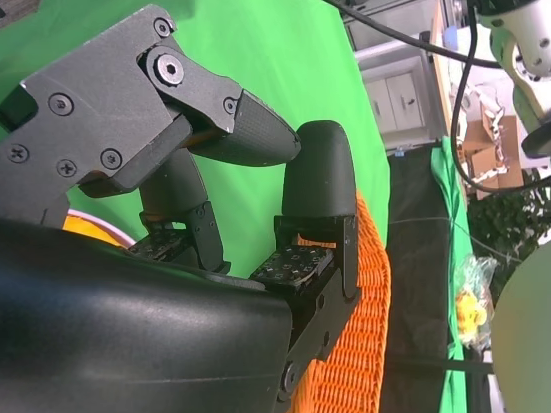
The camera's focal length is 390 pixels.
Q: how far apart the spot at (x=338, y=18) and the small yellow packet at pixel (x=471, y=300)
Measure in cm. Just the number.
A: 80.1
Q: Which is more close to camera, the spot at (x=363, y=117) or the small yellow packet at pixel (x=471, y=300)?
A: spot at (x=363, y=117)
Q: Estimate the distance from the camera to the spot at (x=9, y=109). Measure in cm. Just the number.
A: 9.0
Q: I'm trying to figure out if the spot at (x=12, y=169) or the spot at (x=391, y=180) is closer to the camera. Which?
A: spot at (x=12, y=169)
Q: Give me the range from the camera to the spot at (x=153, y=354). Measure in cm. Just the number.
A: 7.1
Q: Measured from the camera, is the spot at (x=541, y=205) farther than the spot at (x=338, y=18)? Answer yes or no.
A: yes
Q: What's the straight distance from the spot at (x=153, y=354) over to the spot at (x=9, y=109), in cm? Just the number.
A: 6.4
